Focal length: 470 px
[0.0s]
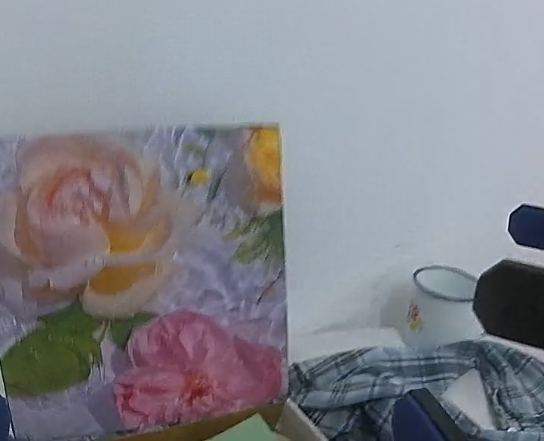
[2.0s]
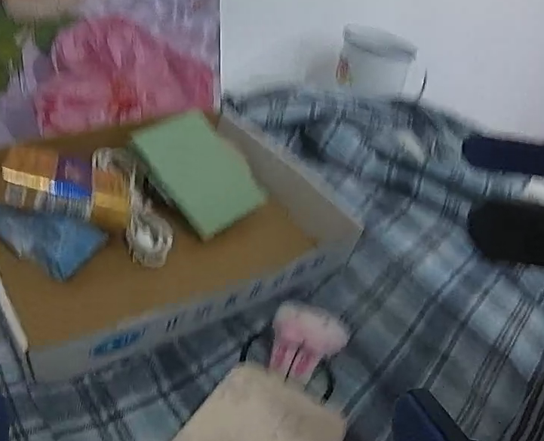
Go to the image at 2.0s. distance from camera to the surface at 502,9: 92 centimetres
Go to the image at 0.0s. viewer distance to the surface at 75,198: 40 centimetres
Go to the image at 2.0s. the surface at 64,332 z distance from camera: 24 centimetres
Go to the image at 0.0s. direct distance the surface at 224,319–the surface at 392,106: 36 centimetres
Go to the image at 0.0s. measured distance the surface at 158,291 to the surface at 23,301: 13 centimetres
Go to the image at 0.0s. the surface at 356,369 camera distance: 51 centimetres
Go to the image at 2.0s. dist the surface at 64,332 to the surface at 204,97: 29 centimetres
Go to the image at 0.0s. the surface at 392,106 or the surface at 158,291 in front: The surface at 158,291
